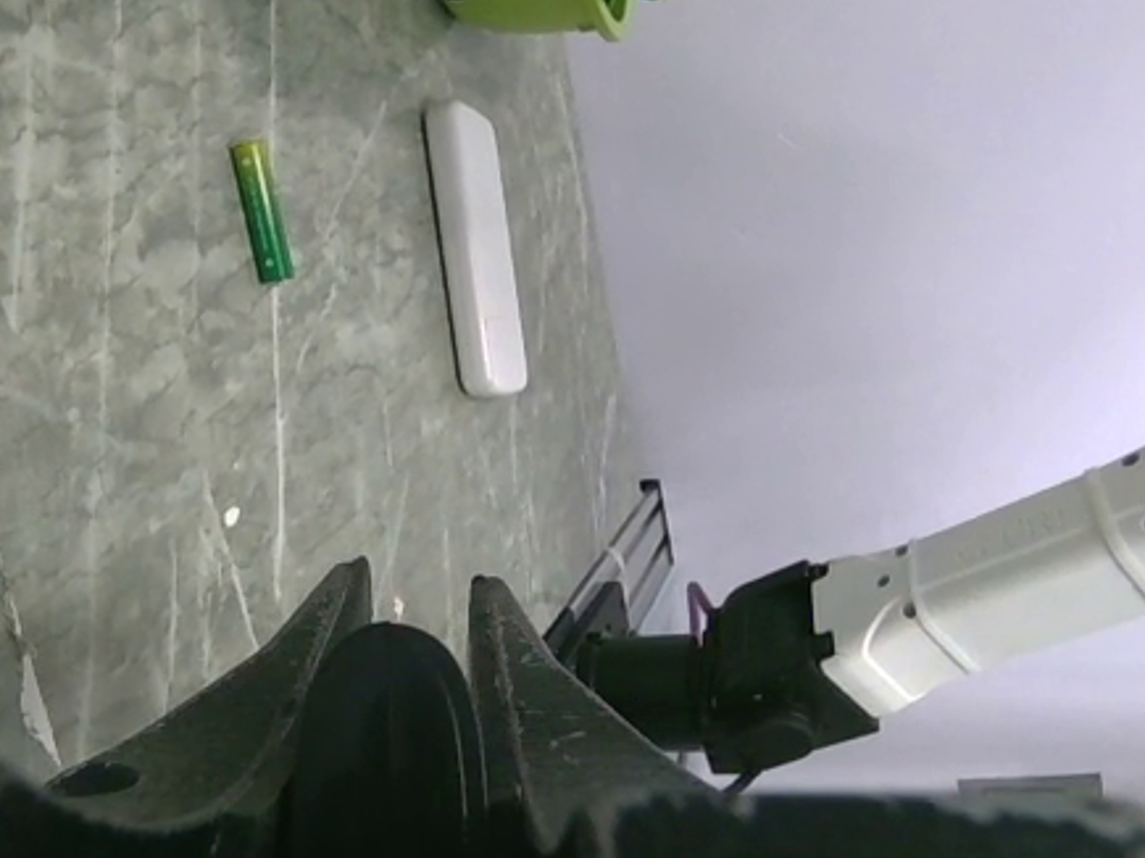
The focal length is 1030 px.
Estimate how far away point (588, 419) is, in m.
0.671
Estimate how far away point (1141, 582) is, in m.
0.407
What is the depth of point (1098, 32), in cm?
64.4
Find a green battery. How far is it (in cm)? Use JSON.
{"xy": [251, 156], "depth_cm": 31.6}
